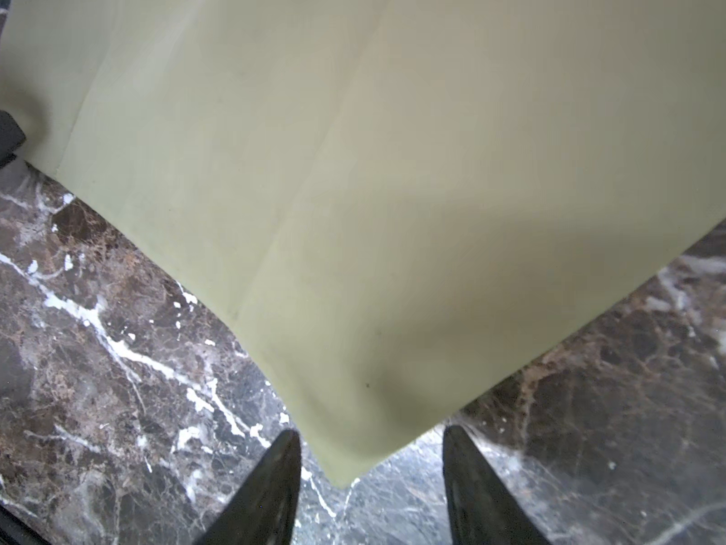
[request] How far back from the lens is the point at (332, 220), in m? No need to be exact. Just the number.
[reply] 0.13
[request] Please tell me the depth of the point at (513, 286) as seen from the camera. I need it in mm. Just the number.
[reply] 112
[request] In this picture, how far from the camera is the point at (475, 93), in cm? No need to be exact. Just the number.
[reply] 11
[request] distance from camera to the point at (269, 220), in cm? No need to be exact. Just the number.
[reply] 14
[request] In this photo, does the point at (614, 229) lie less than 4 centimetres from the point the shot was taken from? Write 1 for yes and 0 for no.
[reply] 0
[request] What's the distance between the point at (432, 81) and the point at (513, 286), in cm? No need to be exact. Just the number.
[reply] 8
